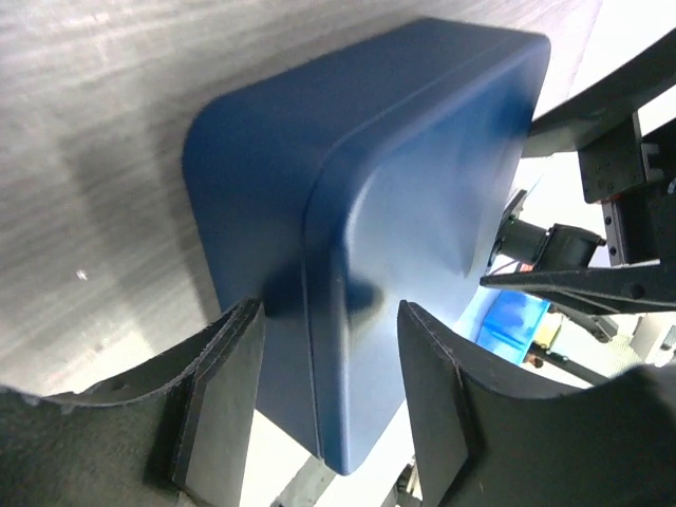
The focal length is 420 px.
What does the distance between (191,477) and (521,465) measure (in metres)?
0.056

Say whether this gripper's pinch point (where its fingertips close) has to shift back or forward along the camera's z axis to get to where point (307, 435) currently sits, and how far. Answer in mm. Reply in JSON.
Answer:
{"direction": "forward", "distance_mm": 39}

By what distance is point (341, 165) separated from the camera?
0.344ft

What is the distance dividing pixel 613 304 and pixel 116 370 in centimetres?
25.9

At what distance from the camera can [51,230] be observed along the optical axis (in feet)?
0.362

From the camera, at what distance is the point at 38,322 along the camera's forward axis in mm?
117

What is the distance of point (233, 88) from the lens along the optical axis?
0.140 meters

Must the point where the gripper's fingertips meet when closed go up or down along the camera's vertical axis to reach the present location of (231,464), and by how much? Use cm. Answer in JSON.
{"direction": "down", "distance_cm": 3.4}

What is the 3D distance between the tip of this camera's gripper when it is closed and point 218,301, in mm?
53

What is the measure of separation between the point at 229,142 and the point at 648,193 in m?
0.240

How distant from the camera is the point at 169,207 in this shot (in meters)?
0.139

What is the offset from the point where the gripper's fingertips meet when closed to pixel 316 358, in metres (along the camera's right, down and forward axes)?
(-0.005, 0.017, -0.005)

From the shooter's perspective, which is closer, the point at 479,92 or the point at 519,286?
the point at 479,92

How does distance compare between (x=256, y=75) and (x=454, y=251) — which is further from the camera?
(x=454, y=251)

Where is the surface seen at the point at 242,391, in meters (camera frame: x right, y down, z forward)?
(-0.027, 0.037, 0.114)

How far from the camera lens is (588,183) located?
0.270 m

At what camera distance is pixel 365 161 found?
4.15 inches

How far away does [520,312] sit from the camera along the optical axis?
3.194 feet

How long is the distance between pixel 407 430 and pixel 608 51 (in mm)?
730

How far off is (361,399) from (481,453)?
0.105 metres

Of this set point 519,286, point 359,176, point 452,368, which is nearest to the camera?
point 452,368

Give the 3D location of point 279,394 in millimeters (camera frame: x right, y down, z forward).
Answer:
(-26, 61, 181)

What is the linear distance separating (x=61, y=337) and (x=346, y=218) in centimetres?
9.5

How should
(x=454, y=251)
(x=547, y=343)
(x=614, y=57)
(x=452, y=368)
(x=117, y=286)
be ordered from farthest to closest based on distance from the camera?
(x=547, y=343) > (x=614, y=57) > (x=454, y=251) > (x=117, y=286) > (x=452, y=368)

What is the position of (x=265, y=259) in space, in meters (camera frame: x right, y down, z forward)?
(-0.023, 0.001, 0.129)

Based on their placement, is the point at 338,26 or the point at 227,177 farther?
the point at 338,26

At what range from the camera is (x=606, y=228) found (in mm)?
271
